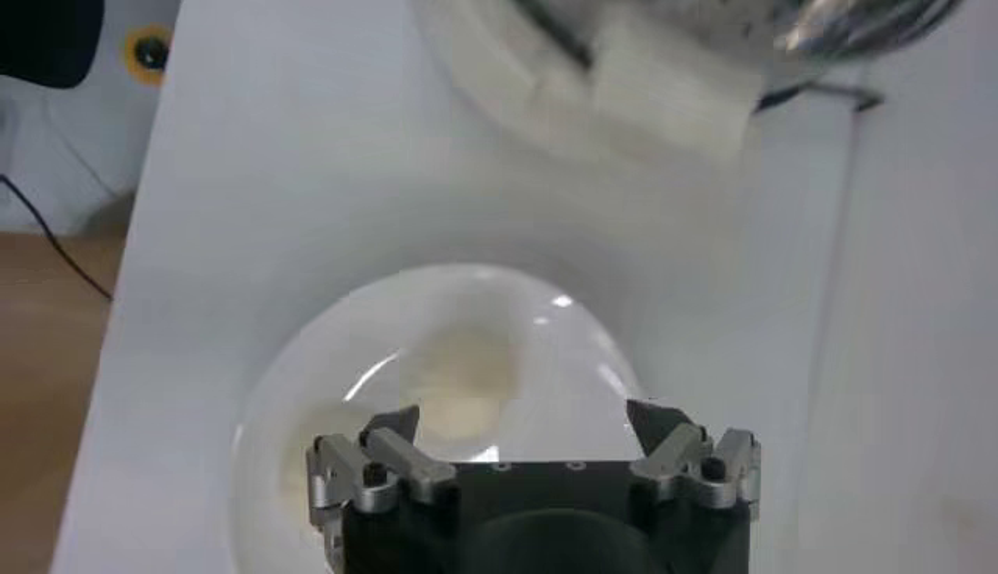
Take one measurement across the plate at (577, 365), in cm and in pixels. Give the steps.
Real size ≈ 27.6 cm
Edges: (233, 465), (606, 334)
Size in the image = √((606 - 233)² + (465 - 334)²) = 395 px
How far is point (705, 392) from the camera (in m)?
0.465
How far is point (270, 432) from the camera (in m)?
0.338
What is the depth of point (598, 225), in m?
0.432
